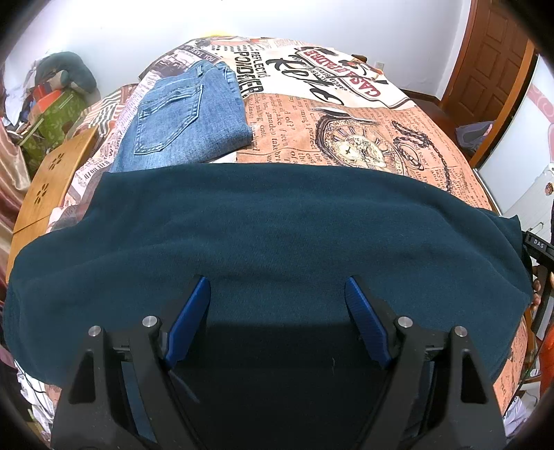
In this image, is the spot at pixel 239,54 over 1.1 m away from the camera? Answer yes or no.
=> no
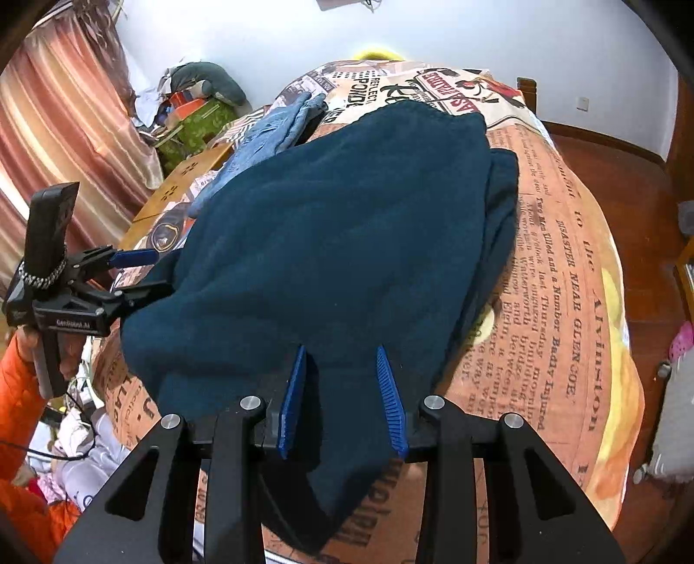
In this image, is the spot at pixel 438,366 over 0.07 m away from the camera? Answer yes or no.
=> yes
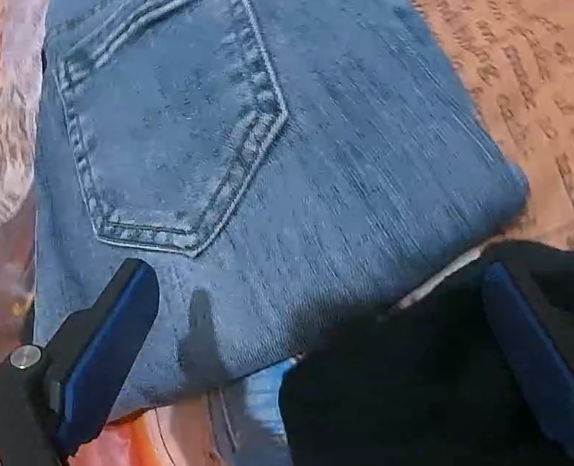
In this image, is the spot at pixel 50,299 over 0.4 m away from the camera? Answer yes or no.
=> no
